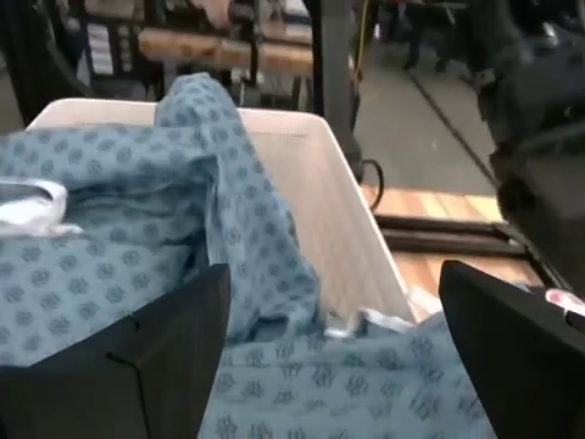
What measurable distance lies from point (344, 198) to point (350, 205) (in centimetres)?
2.0

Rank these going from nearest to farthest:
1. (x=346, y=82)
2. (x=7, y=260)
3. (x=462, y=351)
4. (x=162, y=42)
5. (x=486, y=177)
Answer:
(x=462, y=351) → (x=7, y=260) → (x=346, y=82) → (x=162, y=42) → (x=486, y=177)

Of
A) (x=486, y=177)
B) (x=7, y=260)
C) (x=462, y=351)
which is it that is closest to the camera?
(x=462, y=351)

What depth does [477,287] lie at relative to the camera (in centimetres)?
8.6

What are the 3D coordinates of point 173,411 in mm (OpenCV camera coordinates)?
(-21, 35, 72)

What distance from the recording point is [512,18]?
0.253 metres

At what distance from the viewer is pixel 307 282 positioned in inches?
9.66

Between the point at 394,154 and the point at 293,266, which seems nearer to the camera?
the point at 293,266

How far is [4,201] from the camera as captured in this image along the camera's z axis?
22.4 cm

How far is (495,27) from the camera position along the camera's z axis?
256 millimetres

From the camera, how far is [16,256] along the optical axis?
0.693 feet

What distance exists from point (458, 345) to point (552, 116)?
13.1 centimetres

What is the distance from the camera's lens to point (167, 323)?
72mm

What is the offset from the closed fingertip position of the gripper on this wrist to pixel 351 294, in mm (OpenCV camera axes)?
(36, 45, 228)

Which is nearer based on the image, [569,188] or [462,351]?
[462,351]

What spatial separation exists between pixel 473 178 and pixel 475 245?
2.185m

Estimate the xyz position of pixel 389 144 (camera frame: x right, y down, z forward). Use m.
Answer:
(0.700, -0.539, 2.831)

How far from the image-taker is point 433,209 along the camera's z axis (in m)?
0.718

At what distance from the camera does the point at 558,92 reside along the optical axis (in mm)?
165

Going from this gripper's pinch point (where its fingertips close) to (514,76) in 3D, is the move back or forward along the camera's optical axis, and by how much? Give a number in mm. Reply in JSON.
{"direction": "forward", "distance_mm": 69}

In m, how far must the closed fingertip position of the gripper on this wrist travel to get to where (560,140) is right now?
0.142

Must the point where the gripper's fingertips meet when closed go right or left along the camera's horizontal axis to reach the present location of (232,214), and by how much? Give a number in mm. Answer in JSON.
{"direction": "left", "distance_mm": 48}

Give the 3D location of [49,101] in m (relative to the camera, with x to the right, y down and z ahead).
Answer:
(-0.279, -0.135, 0.463)

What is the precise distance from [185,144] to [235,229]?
6.3 cm

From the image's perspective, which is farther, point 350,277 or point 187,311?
point 350,277

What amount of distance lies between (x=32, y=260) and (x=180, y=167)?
0.296 feet

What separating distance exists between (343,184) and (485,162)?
2.772 meters
